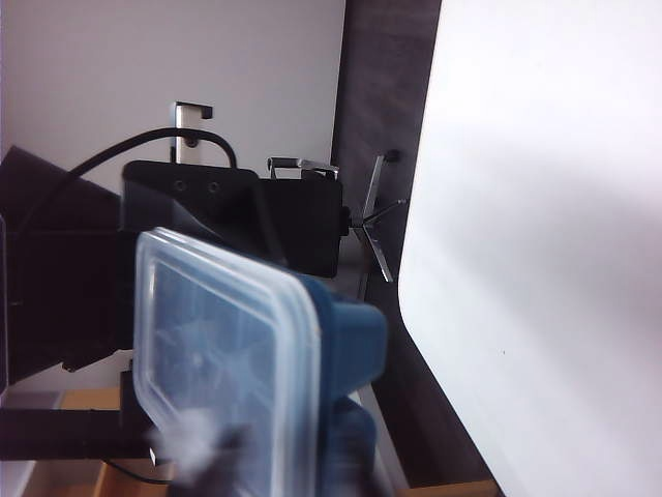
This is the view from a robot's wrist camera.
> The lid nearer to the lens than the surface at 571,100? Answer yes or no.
Yes
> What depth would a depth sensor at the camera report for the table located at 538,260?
Approx. 29.9 cm
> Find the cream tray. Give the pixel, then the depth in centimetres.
No cream tray visible
